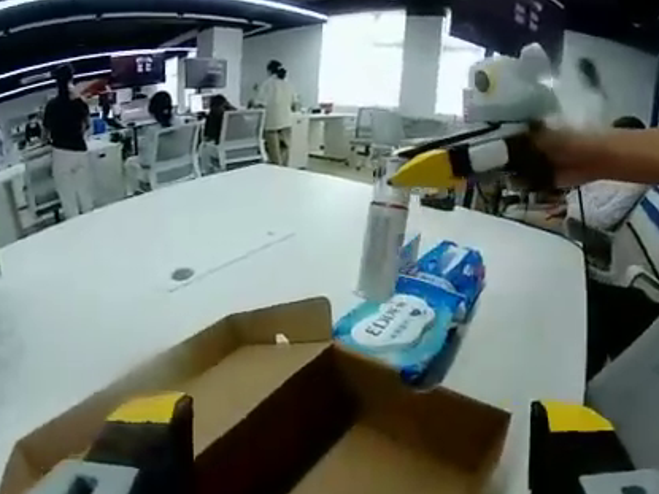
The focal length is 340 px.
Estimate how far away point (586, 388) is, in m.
0.32
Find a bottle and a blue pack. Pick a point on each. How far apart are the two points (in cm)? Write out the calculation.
Bottle: at (388, 207), depth ≈ 26.4 cm
Blue pack: at (454, 269), depth ≈ 46.3 cm
Offset in the image plane ≈ 12.6 cm
Depth offset = 46.3 - 26.4 = 19.9 cm
Total distance = √(offset in the image plane² + depth offset²) = √(12.6² + 19.9²) = 23.6 cm
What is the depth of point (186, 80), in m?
2.81
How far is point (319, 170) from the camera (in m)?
4.25
